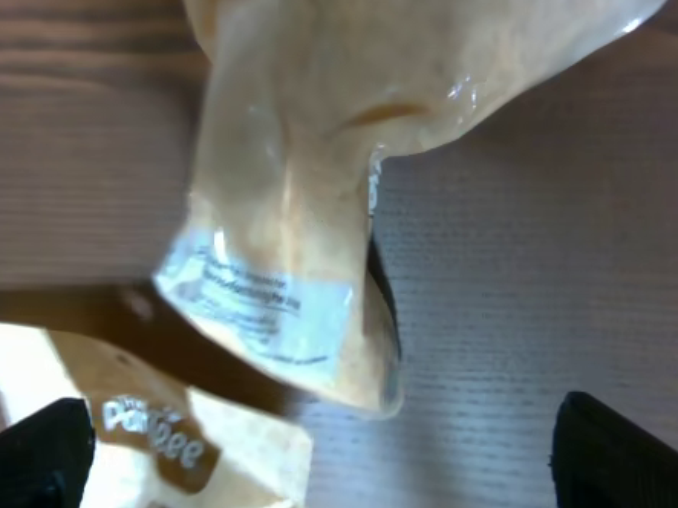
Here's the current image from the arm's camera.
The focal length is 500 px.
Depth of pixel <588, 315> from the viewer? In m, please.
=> Maybe 0.193 m.
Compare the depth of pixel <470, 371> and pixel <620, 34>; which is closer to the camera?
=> It looks like pixel <620, 34> is nearer.
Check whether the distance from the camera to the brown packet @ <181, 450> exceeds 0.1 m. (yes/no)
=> Yes.
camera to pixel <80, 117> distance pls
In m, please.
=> Depth: 0.170 m.
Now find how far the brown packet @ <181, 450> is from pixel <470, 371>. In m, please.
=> 0.118 m
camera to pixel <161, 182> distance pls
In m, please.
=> It's about 0.178 m away.
